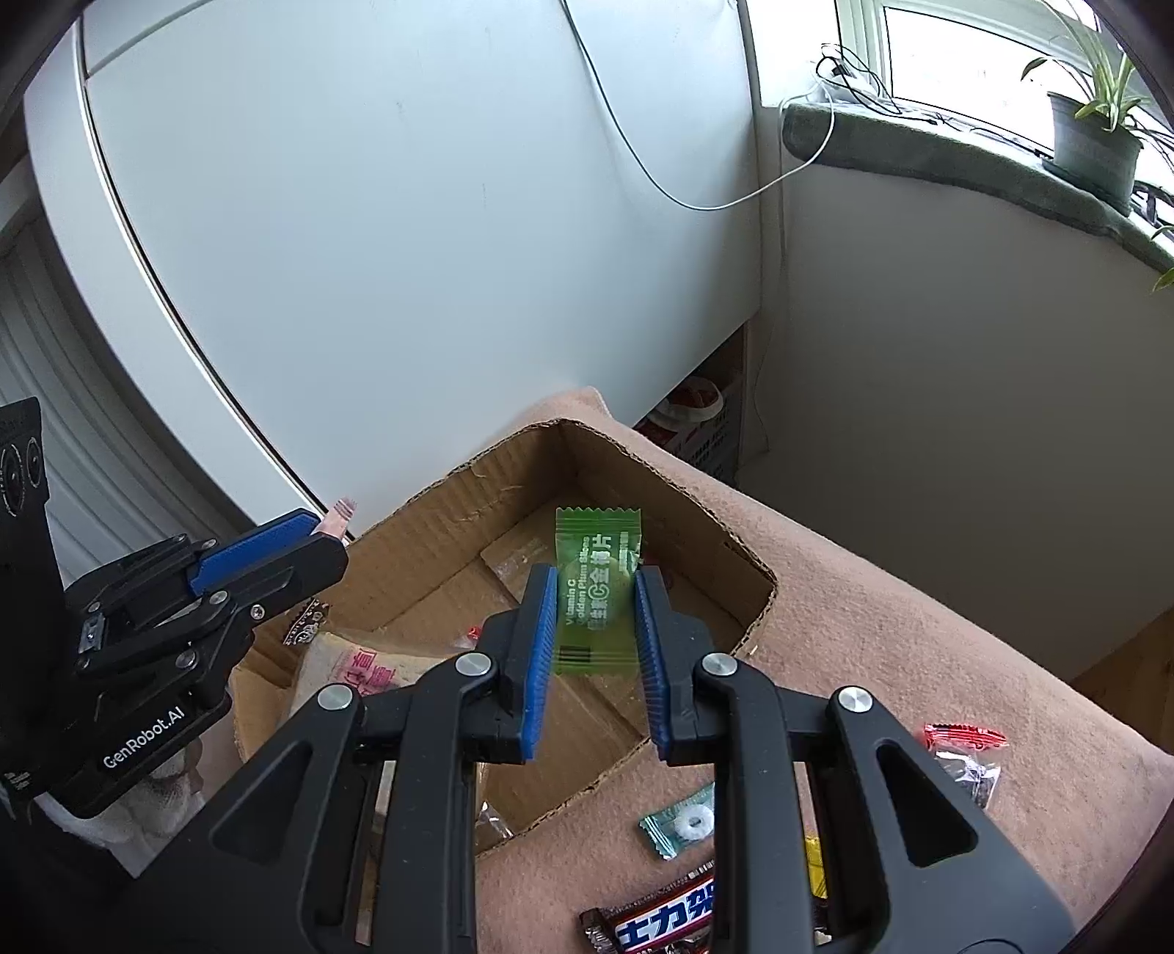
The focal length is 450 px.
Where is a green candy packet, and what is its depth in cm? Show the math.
Pixel: (596, 587)
Opposite edges: (595, 674), (598, 509)
Size in the image = √((598 - 595)² + (674 - 509)²) = 165 px
Real size ≈ 4.6 cm
Distance from the camera = focal length × real size / size in the image = 450 × 4.6 / 165 = 12.5 cm
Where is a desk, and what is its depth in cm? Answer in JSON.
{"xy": [880, 587], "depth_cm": 20.8}
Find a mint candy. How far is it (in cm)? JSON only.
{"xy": [678, 817], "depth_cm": 15.4}
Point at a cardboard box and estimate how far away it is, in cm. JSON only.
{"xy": [439, 587], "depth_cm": 26.5}
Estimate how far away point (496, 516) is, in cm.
27.2
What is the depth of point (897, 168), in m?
0.339
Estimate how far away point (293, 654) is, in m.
0.215
